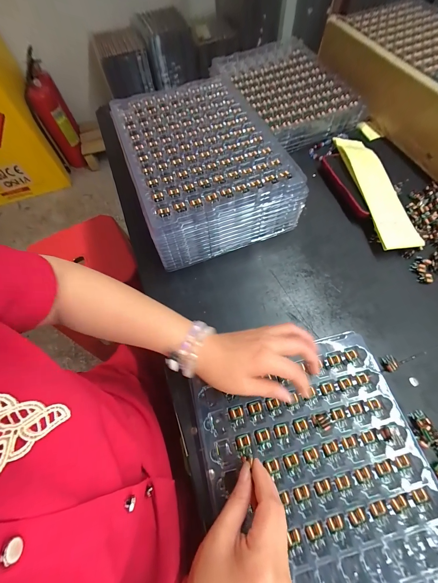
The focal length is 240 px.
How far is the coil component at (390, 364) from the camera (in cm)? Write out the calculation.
Edges: (379, 363), (398, 363)
Real span ≈ 2.6 cm
Span in the image = 398 − 379 = 19 px
Distance = focal length × real span ÷ span in the image = 240 × 2.6 ÷ 19 = 32.8 cm
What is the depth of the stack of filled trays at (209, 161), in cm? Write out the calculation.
Edges: (188, 82), (242, 247)
Real span ≈ 32.3 cm
Span in the image = √((242 − 188)² + (247 − 82)²) = 174 px
Distance = focal length × real span ÷ span in the image = 240 × 32.3 ÷ 174 = 44.6 cm
